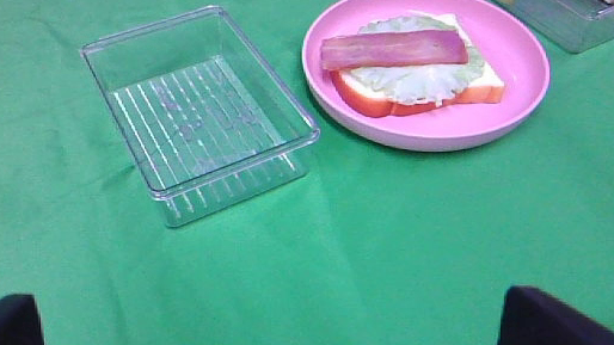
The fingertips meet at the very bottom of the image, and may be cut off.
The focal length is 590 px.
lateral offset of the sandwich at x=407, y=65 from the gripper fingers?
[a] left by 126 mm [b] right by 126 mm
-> [b] right by 126 mm
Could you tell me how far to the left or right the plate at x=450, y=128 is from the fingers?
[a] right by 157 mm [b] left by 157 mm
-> [a] right by 157 mm
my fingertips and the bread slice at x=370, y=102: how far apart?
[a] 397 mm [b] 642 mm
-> [a] 397 mm
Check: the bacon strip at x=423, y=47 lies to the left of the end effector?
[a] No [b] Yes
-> [a] No
